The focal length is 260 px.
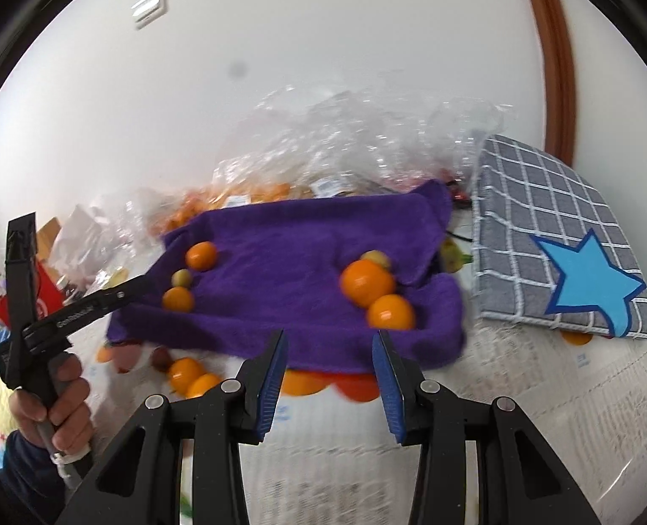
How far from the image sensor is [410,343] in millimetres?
151

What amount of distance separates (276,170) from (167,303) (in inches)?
11.20

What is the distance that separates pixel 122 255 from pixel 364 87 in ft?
1.723

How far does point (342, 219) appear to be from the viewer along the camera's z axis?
0.332 m

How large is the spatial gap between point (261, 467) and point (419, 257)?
228 mm

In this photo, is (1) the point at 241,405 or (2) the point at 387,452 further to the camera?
(2) the point at 387,452

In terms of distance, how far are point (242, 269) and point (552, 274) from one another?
33.3cm

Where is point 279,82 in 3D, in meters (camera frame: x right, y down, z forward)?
(-0.082, -0.330, 0.390)

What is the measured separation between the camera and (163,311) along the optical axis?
21.1 centimetres

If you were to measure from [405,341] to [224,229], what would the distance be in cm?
31.7

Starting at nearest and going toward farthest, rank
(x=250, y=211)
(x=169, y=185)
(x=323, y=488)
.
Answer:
(x=323, y=488)
(x=250, y=211)
(x=169, y=185)

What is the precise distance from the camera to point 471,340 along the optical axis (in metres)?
0.173

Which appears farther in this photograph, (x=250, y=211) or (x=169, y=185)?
(x=169, y=185)

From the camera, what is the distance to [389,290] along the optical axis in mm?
196

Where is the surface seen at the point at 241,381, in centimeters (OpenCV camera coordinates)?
(-2.6, 3.8, 7.5)

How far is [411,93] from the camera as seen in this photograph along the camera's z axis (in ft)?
0.843

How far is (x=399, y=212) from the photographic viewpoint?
303 millimetres

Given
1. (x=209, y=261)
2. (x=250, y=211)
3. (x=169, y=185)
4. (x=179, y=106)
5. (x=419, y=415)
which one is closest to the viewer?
(x=419, y=415)

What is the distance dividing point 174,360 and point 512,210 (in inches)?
15.36

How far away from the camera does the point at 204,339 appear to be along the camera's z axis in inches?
7.92

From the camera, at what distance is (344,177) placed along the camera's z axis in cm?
35.5

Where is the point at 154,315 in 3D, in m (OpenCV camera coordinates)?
(-0.167, 0.051, 0.213)

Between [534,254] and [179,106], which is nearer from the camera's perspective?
[534,254]
